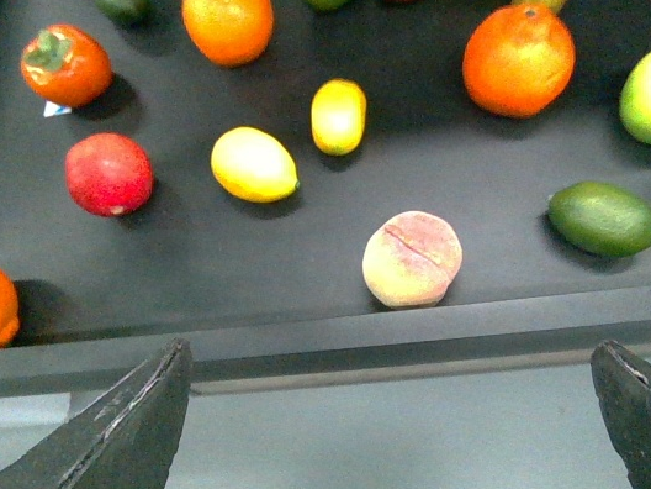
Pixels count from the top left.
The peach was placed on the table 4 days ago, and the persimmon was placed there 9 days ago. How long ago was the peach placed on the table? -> The peach was placed there 4 days ago.
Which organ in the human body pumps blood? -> The heart
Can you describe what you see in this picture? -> Various colourful fruits are spread out on a dark surface, with parts of a gripper showing at the bottom corners.
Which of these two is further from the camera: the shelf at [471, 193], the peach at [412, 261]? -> the shelf
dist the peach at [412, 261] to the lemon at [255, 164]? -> approx. 174 mm
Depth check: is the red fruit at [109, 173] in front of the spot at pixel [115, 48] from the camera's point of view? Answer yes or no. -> yes
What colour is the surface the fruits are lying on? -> The surface is dark grey.
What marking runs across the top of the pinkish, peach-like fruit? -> A reddish crease line
